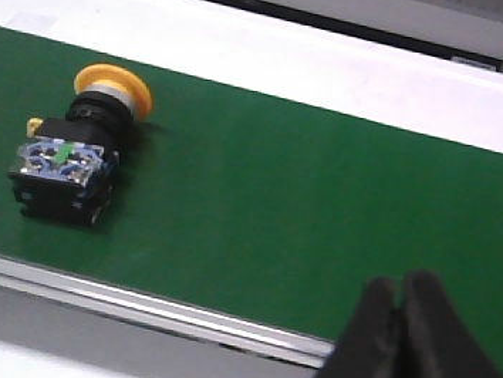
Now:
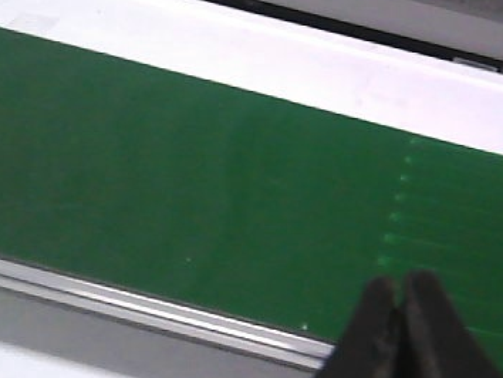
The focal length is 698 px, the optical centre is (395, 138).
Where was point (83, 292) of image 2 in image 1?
[86, 291]
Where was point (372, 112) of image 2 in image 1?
[372, 112]
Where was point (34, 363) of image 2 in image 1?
[35, 362]
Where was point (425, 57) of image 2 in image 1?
[424, 56]
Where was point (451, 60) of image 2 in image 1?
[449, 59]
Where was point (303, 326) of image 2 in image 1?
[305, 325]
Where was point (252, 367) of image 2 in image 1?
[252, 366]
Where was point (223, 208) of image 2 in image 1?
[224, 207]
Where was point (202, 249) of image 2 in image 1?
[202, 249]
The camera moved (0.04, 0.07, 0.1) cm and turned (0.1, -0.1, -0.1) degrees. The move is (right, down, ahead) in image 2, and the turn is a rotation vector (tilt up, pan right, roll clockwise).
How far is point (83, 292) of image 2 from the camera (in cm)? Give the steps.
Match in image 1: (86, 291)
Lens distortion: small
Corrected for the turn = (86, 291) rotated by (-0.1, 0.1, 0.1) degrees = (87, 292)
Shift in x = 87 - 83 = 4 px, too small to triangulate
Estimated depth ≈ 30.0 cm
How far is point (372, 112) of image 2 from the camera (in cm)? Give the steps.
Match in image 1: (372, 112)
Lens distortion: small
Corrected for the turn = (372, 112) rotated by (-0.1, 0.1, 0.1) degrees = (373, 113)
Shift in x = 373 - 372 = 1 px, too small to triangulate
Estimated depth ≈ 51.8 cm
